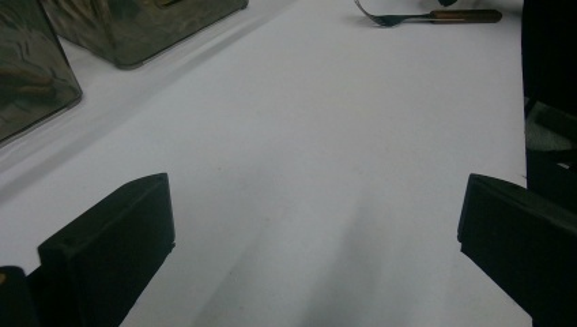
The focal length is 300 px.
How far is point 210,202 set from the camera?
0.150 metres

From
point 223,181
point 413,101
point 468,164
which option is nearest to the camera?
point 223,181

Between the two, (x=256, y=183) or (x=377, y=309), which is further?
(x=256, y=183)

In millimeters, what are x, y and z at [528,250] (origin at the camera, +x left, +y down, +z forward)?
(-53, 19, 65)

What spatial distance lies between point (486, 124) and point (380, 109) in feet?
0.281

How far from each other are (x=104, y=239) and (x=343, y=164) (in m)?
0.139

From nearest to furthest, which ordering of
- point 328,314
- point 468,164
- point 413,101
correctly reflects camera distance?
point 328,314, point 468,164, point 413,101

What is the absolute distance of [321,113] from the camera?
20.5 centimetres

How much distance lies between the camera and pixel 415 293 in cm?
13.6

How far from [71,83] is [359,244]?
18.4 cm

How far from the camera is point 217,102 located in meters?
0.196

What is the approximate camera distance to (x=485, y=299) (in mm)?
139

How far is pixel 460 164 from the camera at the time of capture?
0.194 metres

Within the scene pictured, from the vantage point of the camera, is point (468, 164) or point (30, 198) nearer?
point (30, 198)

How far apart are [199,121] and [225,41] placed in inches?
3.78

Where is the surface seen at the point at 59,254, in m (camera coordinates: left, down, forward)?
(0.041, 0.016, 0.053)

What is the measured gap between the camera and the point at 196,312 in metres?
0.118

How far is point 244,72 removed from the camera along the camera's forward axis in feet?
0.725

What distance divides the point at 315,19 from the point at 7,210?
276 millimetres

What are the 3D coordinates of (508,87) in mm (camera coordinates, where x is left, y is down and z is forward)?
(-199, -68, 265)

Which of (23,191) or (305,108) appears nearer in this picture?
(23,191)

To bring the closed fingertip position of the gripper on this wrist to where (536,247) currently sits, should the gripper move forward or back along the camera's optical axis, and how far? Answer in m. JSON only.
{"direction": "back", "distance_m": 0.050}

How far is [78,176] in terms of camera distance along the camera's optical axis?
0.148m

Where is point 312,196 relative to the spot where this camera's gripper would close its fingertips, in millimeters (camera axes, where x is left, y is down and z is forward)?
(-3, 11, 47)

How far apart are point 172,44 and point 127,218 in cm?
19.5

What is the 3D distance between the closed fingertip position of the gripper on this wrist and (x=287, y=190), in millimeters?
49

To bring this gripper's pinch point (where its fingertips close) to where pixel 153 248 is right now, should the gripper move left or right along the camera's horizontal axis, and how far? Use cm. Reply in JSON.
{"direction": "left", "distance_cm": 4.5}
